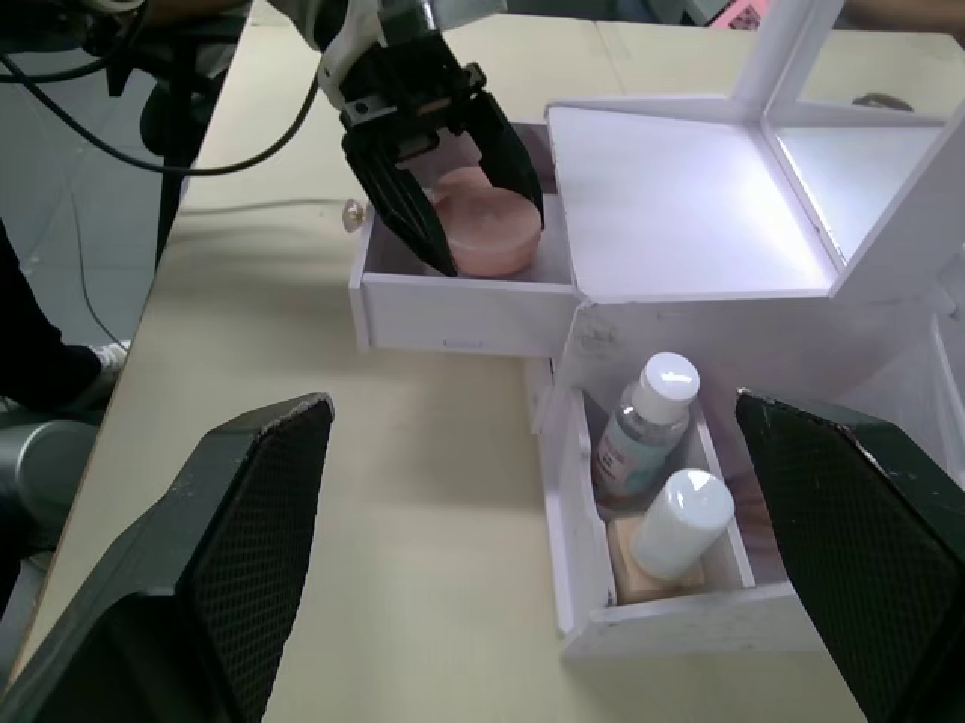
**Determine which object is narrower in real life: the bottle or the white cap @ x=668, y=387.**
The white cap.

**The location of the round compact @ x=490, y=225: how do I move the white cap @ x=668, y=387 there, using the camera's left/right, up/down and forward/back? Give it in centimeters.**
Left 6.6 cm, then up 7.6 cm, then forward 6.8 cm.

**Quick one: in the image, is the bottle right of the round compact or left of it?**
Right.

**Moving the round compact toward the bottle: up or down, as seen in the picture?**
Down.

